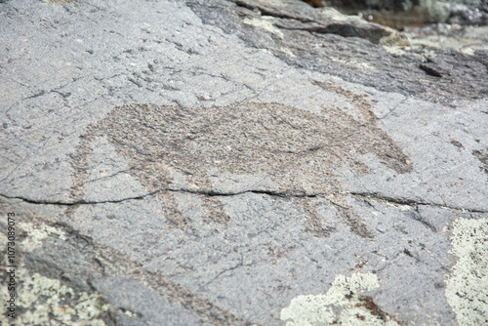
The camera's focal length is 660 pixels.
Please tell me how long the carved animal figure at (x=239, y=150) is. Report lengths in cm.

29.0 centimeters end to end.

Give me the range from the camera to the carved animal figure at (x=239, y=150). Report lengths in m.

Roughly 0.582 meters.

